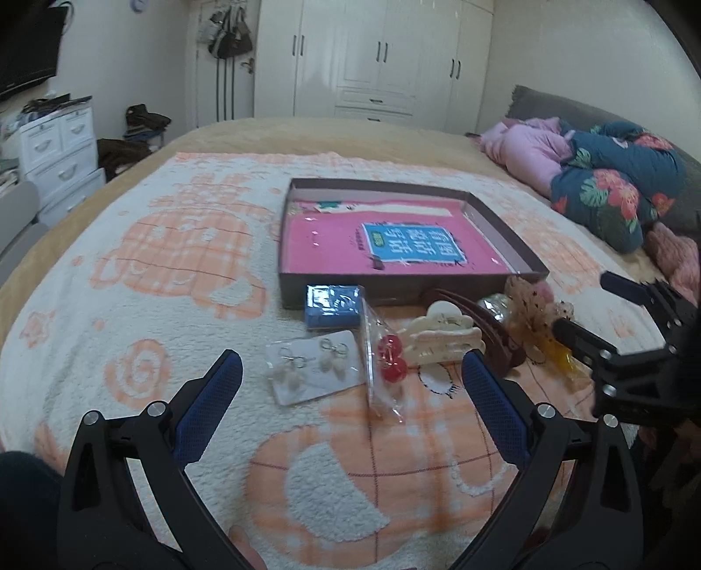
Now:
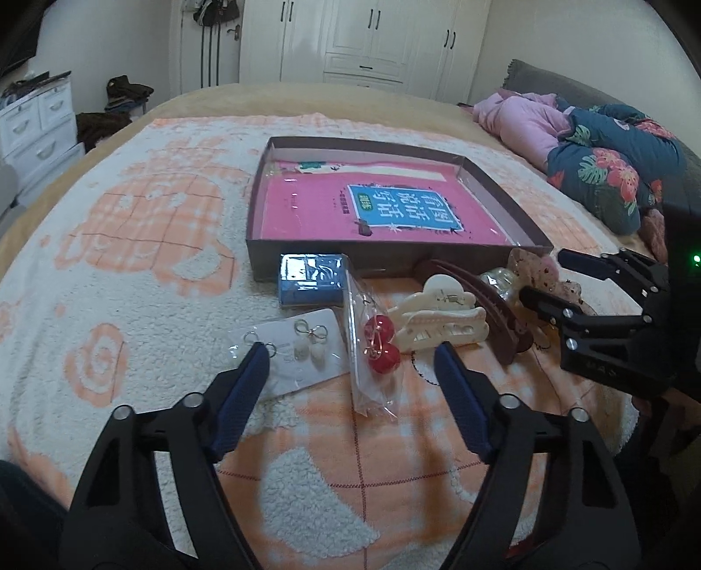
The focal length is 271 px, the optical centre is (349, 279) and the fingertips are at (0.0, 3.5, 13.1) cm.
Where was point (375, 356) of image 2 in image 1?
[387, 367]
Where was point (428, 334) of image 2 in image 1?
[431, 351]
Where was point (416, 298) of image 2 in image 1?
[421, 321]
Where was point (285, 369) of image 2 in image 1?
[311, 379]
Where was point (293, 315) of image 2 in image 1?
[318, 335]
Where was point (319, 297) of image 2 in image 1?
[340, 322]
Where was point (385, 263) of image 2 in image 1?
[396, 293]
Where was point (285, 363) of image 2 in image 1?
[312, 373]
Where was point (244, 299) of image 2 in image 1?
[275, 323]
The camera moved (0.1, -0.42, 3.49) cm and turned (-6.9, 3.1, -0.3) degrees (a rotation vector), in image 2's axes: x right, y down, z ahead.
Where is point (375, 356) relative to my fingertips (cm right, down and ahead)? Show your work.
In image 1: (387, 367)
Lens distortion: too large to triangulate
Estimated depth ≈ 13.7 cm
Right of the camera = (x - centre x) × depth / focal length = (375 - 349) × 13.7 / 271 = 1.3 cm
Down from the camera = (y - centre y) × depth / focal length = (356 - 279) × 13.7 / 271 = 3.9 cm
From the fingertips = (right, down, depth) - fingertips = (1.3, 3.9, 13.7) - (0.0, 3.5, 13.1) = (1.3, 0.4, 0.6) cm
Between the fingers? yes
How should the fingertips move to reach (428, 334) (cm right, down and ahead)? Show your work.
In image 1: (431, 351)
Lens distortion: too large to triangulate
Estimated depth ≈ 15.8 cm
Right of the camera ≈ 4.8 cm
Down from the camera ≈ 3.4 cm
From the fingertips = (right, down, depth) - fingertips = (4.8, 3.4, 15.8) - (0.0, 3.5, 13.1) = (4.8, -0.1, 2.7) cm
Between the fingers? no
